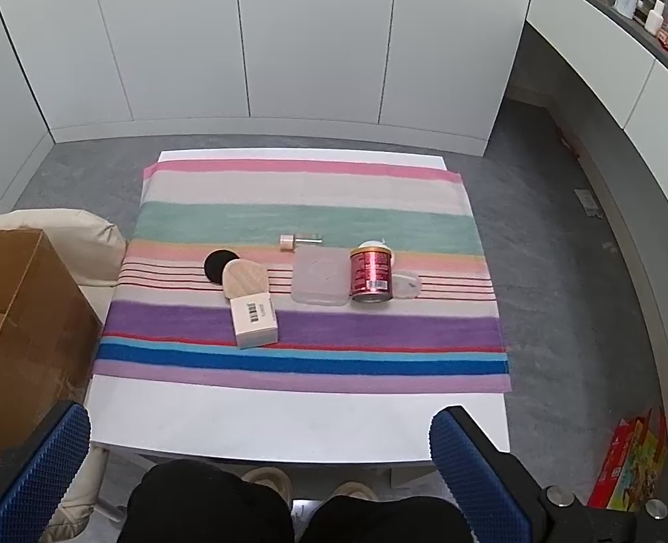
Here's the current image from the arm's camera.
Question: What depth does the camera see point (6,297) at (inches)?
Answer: 19.1 in.

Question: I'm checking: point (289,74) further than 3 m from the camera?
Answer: No.

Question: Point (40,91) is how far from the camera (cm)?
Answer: 120.3 cm.

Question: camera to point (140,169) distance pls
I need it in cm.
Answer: 133.2 cm.

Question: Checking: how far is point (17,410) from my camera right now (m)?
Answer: 0.319 m.

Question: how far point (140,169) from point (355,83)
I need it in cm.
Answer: 82.0 cm.

